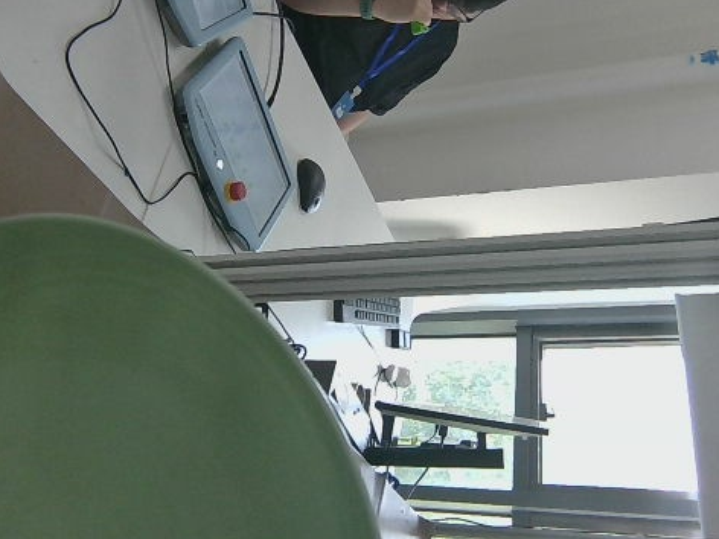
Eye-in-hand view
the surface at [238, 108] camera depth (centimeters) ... 111.8
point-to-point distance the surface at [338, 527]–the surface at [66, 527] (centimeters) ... 8.0
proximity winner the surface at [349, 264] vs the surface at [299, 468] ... surface at [299, 468]
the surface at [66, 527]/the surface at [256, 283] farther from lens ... surface at [256, 283]
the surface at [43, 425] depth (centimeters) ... 21.2
